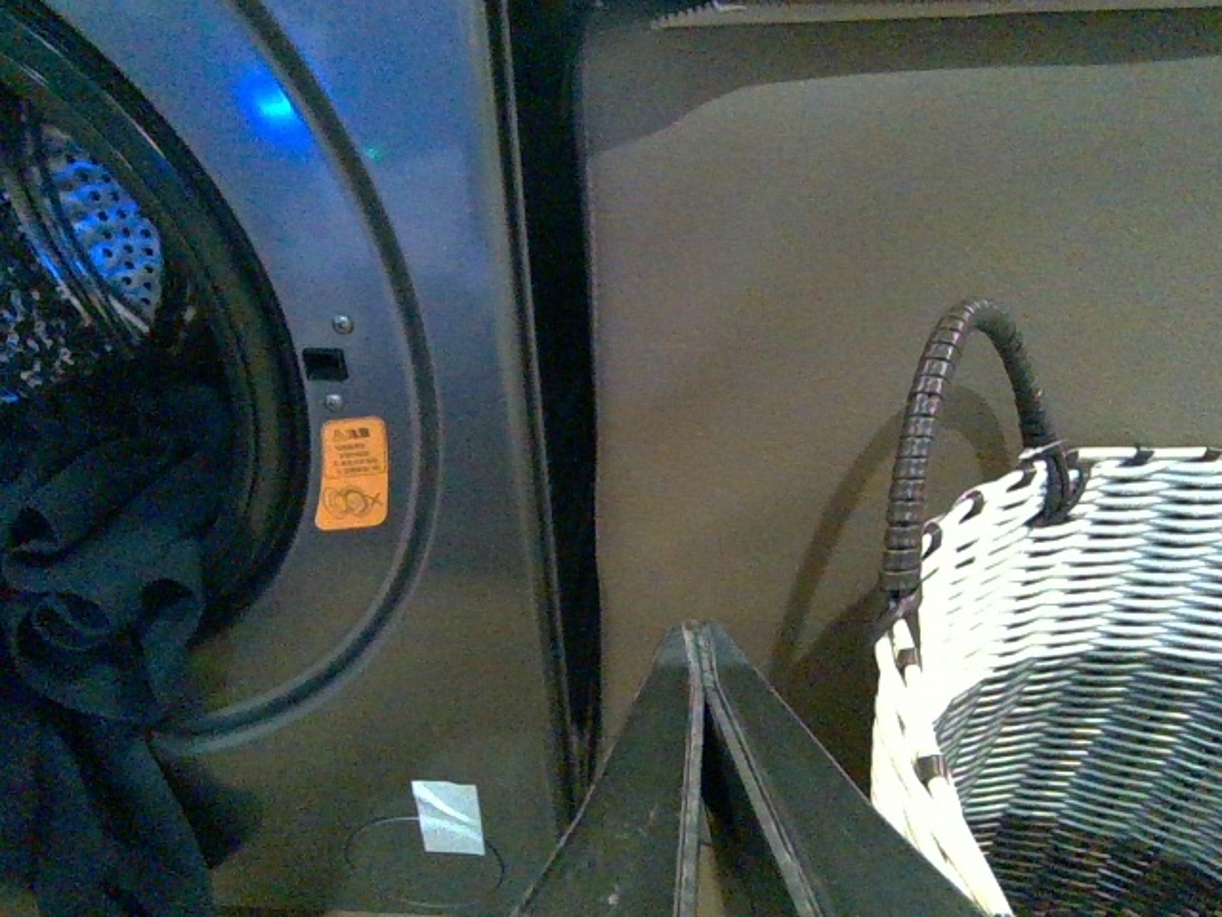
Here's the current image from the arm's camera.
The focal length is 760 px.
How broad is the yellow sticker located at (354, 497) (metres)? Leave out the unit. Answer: 0.03
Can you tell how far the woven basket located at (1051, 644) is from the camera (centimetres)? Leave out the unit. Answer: 39
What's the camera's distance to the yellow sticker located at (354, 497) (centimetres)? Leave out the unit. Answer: 38
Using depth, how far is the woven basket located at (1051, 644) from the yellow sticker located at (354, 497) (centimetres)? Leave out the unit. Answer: 36
